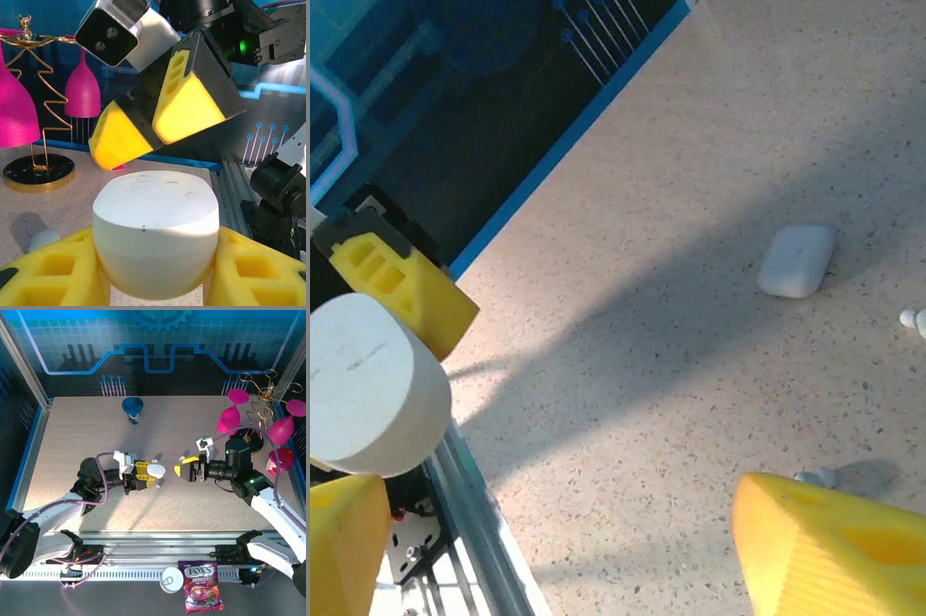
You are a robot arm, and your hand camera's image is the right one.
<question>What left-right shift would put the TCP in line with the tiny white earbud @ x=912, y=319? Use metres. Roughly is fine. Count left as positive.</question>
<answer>-0.21</answer>
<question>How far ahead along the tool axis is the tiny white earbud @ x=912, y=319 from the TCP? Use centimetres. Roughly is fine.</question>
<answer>20</answer>
